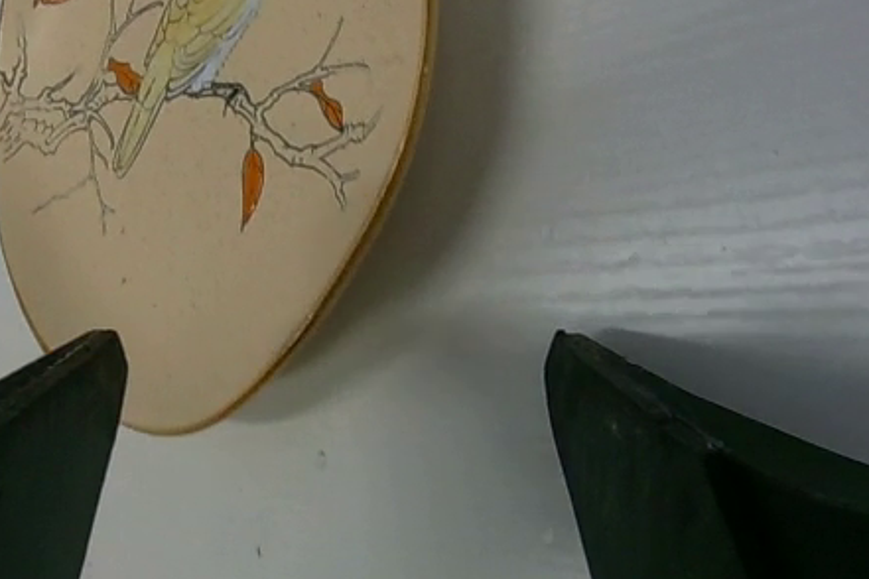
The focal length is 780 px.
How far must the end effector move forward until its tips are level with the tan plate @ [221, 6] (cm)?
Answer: 11.2
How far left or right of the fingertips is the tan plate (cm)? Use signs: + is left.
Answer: +3.2
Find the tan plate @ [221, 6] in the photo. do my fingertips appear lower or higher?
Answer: lower
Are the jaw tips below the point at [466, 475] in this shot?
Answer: no
